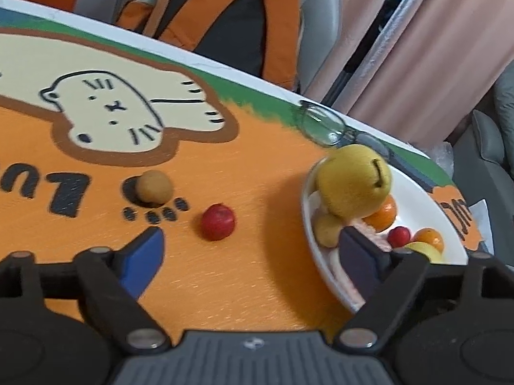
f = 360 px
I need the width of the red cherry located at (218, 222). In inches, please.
1.1 in
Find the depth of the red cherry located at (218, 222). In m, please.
0.259 m
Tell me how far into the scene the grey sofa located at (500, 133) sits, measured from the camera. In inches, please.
68.1 in
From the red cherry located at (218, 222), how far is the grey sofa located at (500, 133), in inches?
81.3 in
